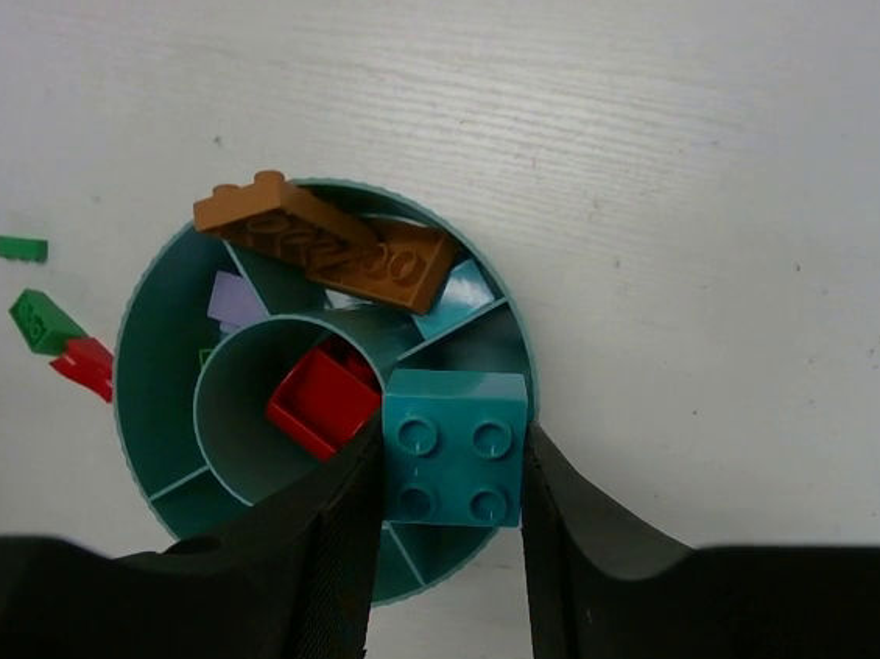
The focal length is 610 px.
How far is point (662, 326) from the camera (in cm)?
28.7
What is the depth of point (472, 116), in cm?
28.2
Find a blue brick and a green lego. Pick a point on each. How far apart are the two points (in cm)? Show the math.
Blue brick: at (454, 424), depth: about 13.6 cm
Green lego: at (45, 326), depth: about 29.3 cm
Difference in the image plane: about 20.8 cm
Depth difference = 29.3 - 13.6 = 15.7 cm
Distance = sqrt(difference in the image plane^2 + depth difference^2) = sqrt(20.8^2 + 15.7^2) = 26.1 cm
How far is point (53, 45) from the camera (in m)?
0.293
